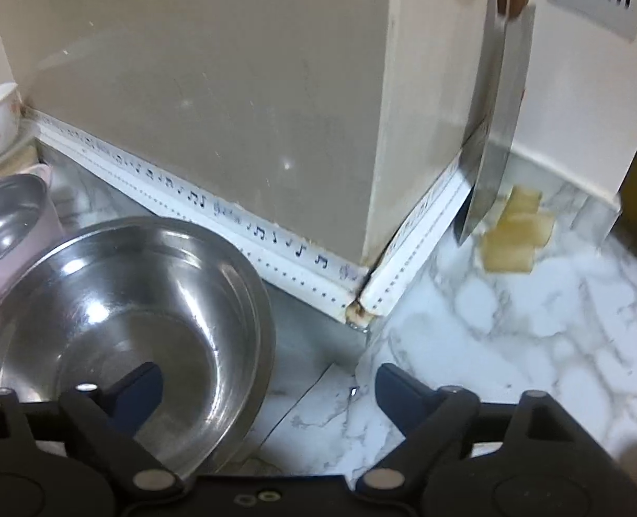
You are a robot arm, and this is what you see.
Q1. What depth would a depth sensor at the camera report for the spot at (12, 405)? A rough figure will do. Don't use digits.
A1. Six centimetres.

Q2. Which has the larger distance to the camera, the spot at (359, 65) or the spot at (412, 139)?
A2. The spot at (412, 139).

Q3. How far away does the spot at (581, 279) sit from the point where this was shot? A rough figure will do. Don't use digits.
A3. Thirty centimetres.

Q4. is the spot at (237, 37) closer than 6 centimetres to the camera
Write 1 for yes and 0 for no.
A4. 0

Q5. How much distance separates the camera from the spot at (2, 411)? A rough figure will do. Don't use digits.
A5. Six centimetres.

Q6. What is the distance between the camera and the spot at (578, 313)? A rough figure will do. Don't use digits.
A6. Twenty-seven centimetres.

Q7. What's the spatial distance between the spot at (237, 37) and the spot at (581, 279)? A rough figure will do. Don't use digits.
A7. Thirty-three centimetres.

